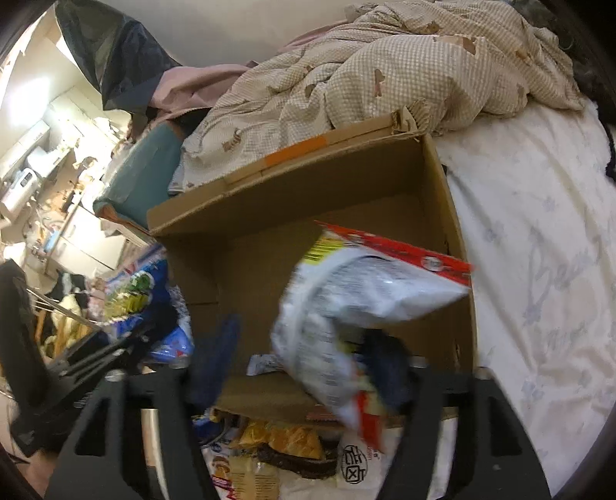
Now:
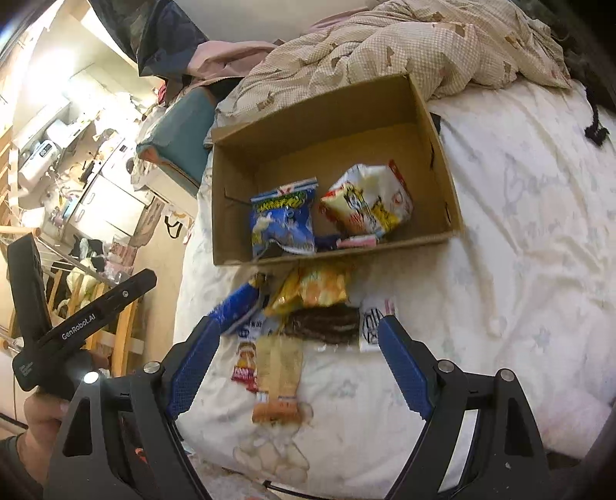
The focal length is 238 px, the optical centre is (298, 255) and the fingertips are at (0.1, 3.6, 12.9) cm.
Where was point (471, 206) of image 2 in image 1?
[485, 313]
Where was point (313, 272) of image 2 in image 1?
[280, 423]
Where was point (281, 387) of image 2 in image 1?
out of view
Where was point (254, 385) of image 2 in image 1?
[233, 496]
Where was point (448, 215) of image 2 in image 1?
[457, 352]
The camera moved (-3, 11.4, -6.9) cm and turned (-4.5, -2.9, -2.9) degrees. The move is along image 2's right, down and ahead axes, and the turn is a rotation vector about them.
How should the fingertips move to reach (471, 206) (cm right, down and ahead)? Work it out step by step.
Match in image 1: (485, 313)
Lens distortion: too large to triangulate
Depth ≈ 23.5 cm
Right of the camera ≈ 21.6 cm
Down from the camera ≈ -6.2 cm
Offset = (right, down, depth) − fingertips = (21.6, -6.2, 23.5) − (0.1, 3.6, 12.9) = (21.5, -9.8, 10.6) cm
If I closed now, would that point be between the fingertips? no
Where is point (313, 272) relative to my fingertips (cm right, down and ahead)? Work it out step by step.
Match in image 1: (280, 423)
Lens distortion: too large to triangulate
Depth ≈ 25.9 cm
Right of the camera = (x − centre x) × depth / focal length = (313 − 298) × 25.9 / 238 = 1.6 cm
Down from the camera = (y − centre y) × depth / focal length = (272 − 255) × 25.9 / 238 = 1.8 cm
Offset = (right, down, depth) − fingertips = (1.6, 1.8, 25.9) − (0.1, 3.6, 12.9) = (1.5, -1.8, 13.0) cm
If I closed now, would that point be between the fingertips? no
